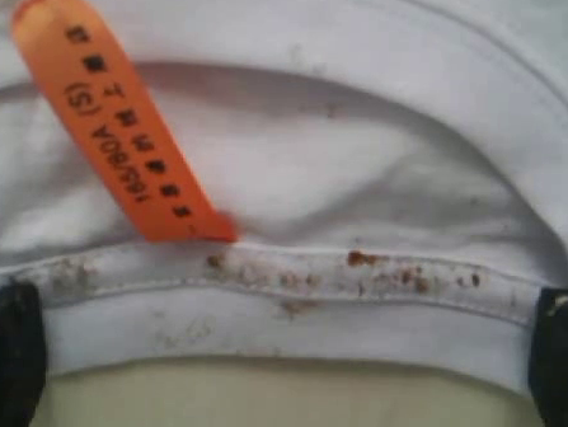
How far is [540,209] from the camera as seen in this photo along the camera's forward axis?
4.58 inches

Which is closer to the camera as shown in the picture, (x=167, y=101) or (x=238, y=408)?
(x=167, y=101)

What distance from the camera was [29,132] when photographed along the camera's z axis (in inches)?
4.25

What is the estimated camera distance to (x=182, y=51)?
0.104 meters

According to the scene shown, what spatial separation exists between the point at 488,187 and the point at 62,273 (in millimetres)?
82

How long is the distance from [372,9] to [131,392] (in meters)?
0.090

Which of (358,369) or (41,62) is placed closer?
(41,62)

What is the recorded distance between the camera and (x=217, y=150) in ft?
0.366

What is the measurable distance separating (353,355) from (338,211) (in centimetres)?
3.2

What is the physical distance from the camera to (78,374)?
0.430ft

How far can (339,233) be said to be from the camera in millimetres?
118

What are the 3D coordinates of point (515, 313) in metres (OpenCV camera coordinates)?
(0.046, 0.020, 0.128)

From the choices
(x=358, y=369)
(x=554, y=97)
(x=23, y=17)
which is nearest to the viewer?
(x=23, y=17)

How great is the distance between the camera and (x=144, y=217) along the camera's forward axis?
0.357 feet

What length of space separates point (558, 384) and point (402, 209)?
40 millimetres

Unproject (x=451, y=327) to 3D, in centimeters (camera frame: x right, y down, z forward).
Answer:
(3.4, 2.3, 12.8)

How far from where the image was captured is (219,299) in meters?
0.123

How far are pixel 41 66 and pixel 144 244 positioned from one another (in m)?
0.040

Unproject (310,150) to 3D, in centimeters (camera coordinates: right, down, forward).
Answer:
(0.5, -1.1, 11.1)

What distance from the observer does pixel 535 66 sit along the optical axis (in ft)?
0.358

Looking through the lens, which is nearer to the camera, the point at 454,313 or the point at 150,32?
the point at 150,32

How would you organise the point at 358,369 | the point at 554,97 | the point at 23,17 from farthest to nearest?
the point at 358,369
the point at 554,97
the point at 23,17

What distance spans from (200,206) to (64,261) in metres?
0.031
